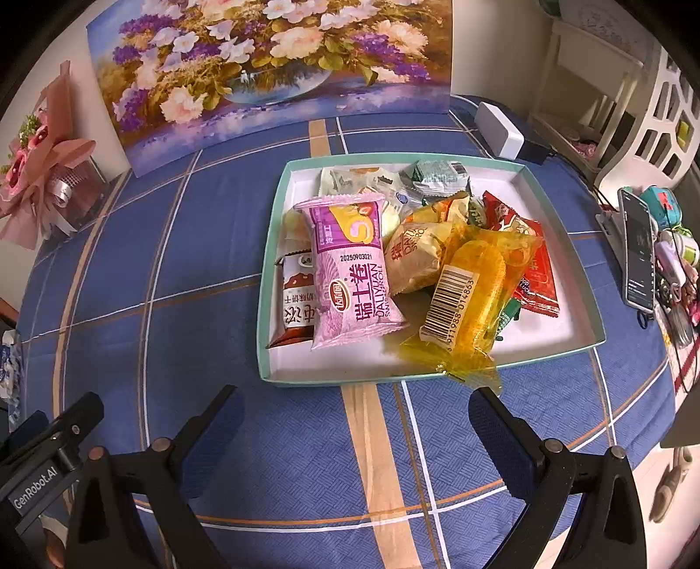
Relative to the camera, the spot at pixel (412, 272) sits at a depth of 6.6 inches.
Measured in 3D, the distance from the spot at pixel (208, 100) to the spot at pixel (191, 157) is 4.2 inches.
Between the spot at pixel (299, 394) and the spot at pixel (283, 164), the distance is 11.1 inches.
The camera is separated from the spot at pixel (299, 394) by 7.6 inches.
